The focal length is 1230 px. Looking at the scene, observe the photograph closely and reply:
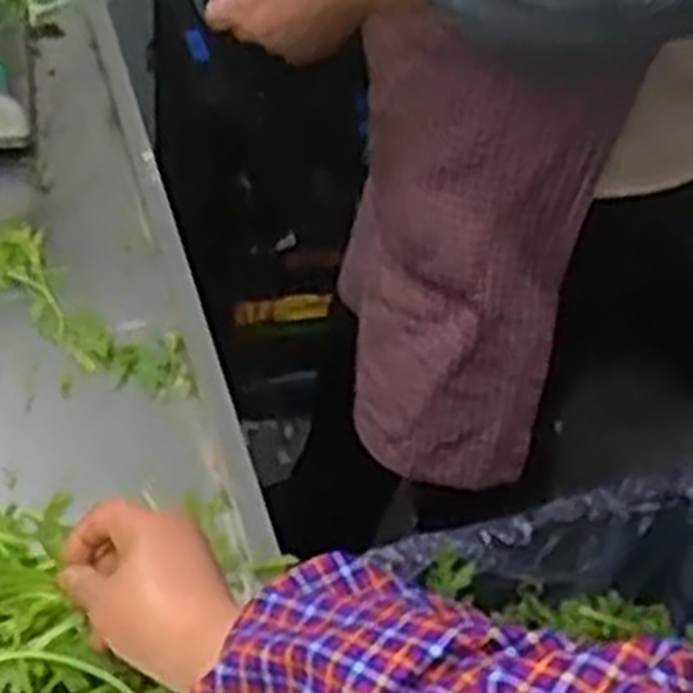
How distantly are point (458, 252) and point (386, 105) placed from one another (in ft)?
0.440

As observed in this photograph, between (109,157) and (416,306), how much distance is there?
287mm

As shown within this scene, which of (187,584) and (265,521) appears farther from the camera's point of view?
(265,521)

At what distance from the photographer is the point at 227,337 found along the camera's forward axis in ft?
6.306

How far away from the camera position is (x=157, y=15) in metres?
1.882

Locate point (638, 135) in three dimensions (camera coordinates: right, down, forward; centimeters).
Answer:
(22.5, -16.2, 98.0)

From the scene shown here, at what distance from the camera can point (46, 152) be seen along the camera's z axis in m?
1.064

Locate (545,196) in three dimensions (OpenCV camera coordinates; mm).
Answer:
(147, -110, 937)

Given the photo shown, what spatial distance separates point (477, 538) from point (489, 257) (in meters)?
0.221

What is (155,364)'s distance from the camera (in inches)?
32.80

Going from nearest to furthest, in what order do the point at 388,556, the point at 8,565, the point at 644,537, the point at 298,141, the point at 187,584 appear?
the point at 187,584 → the point at 8,565 → the point at 388,556 → the point at 644,537 → the point at 298,141

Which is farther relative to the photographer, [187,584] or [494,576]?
[494,576]

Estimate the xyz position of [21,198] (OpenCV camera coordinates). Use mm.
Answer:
(-266, -121, 1000)

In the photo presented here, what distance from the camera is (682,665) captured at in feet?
1.272

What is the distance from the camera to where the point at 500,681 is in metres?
0.406

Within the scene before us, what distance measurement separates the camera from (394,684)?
441mm

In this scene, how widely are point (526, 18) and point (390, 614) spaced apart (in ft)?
1.346

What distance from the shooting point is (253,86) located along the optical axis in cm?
165.8

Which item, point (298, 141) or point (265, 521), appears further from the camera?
point (298, 141)

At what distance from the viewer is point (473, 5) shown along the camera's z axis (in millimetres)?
758

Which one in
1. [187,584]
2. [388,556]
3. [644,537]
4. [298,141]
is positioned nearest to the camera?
[187,584]

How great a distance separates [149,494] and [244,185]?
106.0 cm

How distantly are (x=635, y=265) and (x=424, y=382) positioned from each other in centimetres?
107.9
